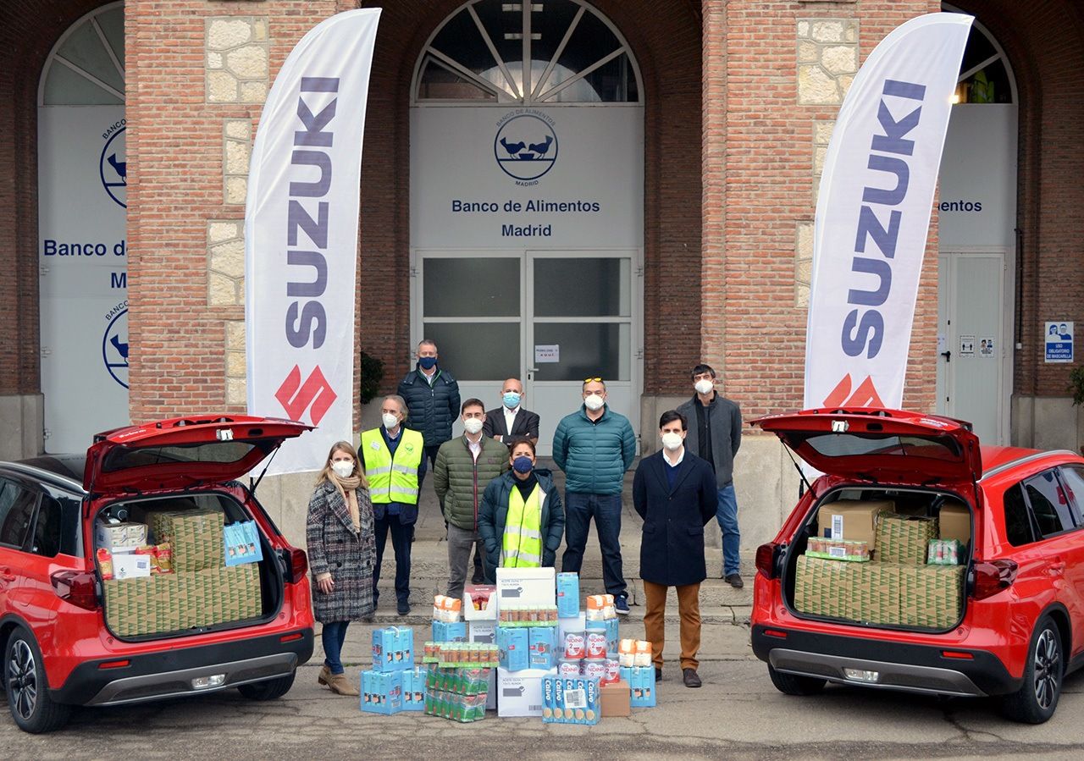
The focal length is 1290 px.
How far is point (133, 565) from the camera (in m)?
7.684
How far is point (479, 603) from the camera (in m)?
8.477
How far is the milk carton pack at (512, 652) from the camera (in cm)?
816.4
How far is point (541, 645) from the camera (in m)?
8.219
